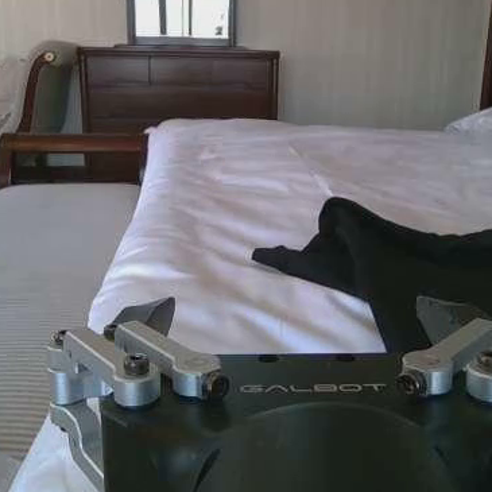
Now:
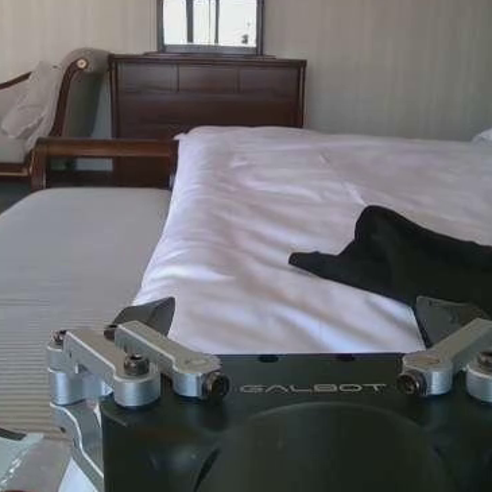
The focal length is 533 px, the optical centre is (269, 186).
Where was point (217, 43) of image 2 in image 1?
[190, 35]
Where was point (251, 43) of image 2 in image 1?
[224, 35]
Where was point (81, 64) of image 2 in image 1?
[49, 56]
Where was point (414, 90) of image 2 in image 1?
[388, 81]
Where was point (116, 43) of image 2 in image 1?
[85, 36]
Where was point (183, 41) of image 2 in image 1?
[156, 33]
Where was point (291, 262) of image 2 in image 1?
[255, 258]
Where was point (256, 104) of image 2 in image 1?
[230, 96]
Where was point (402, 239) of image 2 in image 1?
[368, 231]
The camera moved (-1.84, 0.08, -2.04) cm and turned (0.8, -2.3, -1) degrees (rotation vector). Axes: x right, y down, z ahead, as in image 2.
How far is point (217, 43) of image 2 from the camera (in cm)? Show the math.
Match in image 1: (190, 35)
Lens distortion: small
Without the rotation = (190, 35) rotated by (-0.8, 2.3, 1) degrees = (215, 43)
Disparity in x = 215 - 217 = -2 px, too small to triangulate
Depth by eye ≈ 355.6 cm
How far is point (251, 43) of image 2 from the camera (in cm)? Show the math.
Match in image 1: (224, 35)
Lens distortion: small
Without the rotation = (224, 35) rotated by (-0.8, 2.3, 1) degrees = (248, 43)
Disparity in x = 248 - 251 = -3 px, too small to triangulate
Depth by eye ≈ 356.9 cm
